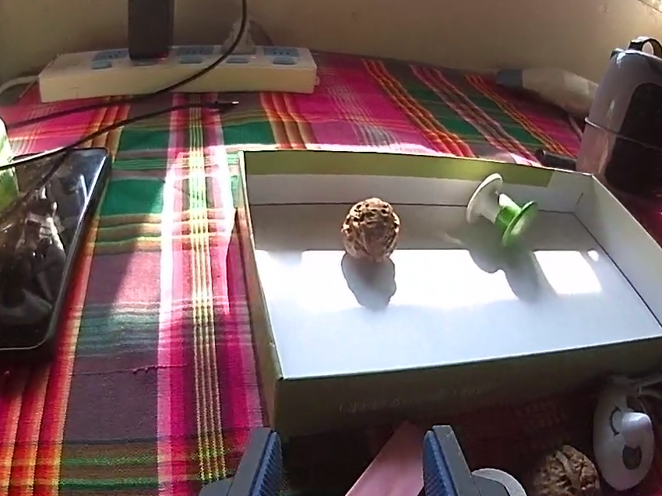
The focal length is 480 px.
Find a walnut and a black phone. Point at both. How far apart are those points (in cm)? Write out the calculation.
Walnut: pixel (371, 226), depth ≈ 22.4 cm
Black phone: pixel (2, 290), depth ≈ 17.7 cm
Gap across the image ≈ 17.1 cm
Depth gap = 22.4 − 17.7 = 4.7 cm
Distance = √(gap across the image² + depth gap²) = √(17.1² + 4.7²) = 17.7 cm
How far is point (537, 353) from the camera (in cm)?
16.6
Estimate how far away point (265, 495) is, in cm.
9.7
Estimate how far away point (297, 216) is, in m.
0.256
